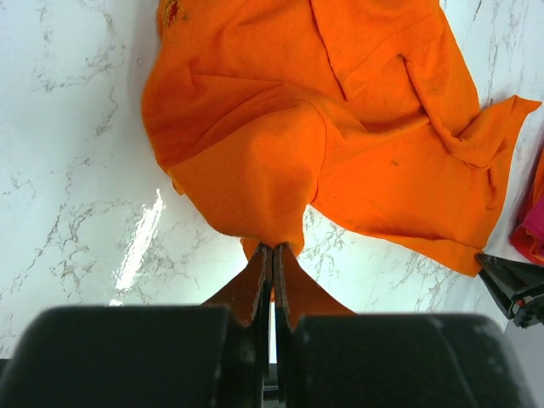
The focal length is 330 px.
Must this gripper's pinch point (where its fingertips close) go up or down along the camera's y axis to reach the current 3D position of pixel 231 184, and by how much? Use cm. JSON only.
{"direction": "up", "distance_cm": 2.8}

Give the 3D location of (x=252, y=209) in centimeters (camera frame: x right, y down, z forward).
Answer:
(-1.0, 0.2, 14.2)

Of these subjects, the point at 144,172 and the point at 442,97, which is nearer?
the point at 144,172

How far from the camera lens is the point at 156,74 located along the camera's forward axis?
0.186 metres

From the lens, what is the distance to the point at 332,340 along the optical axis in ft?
0.104

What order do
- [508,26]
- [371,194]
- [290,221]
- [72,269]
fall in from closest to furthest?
[290,221] → [72,269] → [371,194] → [508,26]

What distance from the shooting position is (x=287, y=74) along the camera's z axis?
0.250 m

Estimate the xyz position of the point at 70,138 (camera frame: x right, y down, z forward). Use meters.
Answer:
(-0.114, -0.037, 0.183)

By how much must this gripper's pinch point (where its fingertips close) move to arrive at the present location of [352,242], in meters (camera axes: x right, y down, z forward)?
(0.079, 0.020, 0.193)

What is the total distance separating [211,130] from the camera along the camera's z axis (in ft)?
0.709

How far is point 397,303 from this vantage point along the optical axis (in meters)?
0.420

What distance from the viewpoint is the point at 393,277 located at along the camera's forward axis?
401mm

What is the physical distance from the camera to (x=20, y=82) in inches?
6.50

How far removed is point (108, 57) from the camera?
0.185 metres

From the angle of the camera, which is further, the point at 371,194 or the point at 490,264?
the point at 490,264

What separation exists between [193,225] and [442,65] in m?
0.301

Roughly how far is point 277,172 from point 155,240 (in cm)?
11.8

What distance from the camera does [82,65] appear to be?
17.8 cm

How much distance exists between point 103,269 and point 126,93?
10.8 centimetres

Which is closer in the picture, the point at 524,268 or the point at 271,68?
the point at 271,68

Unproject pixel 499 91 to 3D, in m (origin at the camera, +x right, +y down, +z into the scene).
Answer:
(0.312, -0.159, 0.461)

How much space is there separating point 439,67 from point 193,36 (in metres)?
0.269

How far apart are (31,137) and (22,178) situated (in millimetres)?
22

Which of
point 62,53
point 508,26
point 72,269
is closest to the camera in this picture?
point 62,53

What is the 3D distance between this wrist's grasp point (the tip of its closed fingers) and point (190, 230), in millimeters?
105

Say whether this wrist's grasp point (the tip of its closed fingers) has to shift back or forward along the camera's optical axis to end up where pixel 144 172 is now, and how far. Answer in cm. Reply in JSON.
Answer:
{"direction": "forward", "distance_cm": 6.0}

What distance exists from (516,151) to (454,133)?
0.230 meters
